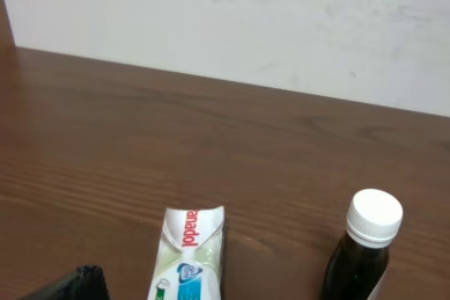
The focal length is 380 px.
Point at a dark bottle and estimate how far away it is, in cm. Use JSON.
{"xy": [358, 264], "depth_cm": 22.0}
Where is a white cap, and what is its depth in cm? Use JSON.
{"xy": [375, 210], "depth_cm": 21.3}
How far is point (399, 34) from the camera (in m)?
0.564
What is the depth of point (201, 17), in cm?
60.9
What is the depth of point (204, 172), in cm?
41.9
